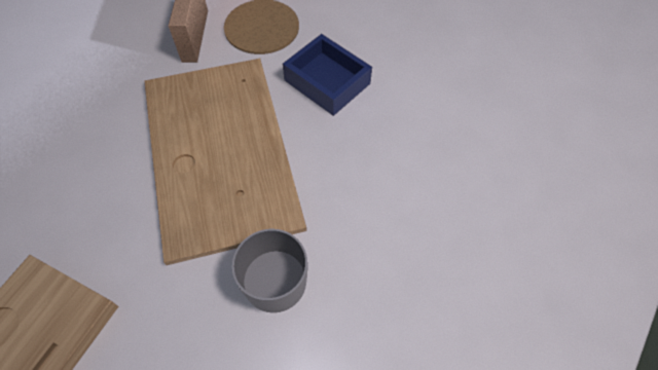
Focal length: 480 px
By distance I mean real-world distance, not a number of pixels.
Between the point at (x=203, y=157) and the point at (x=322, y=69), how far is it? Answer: Around 166 millimetres.
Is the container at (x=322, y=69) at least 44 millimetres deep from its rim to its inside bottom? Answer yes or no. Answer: No.
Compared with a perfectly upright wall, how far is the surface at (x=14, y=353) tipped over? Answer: Around 90°.
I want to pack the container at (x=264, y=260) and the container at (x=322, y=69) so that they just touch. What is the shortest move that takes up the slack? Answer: Around 158 millimetres.
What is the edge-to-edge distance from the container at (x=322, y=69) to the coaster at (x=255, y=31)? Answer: Around 35 millimetres.
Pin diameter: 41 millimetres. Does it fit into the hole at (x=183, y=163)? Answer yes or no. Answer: No.
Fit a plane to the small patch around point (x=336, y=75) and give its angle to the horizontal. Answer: Around 0°.
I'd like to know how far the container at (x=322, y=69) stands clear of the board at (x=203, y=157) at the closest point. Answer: Around 19 millimetres.
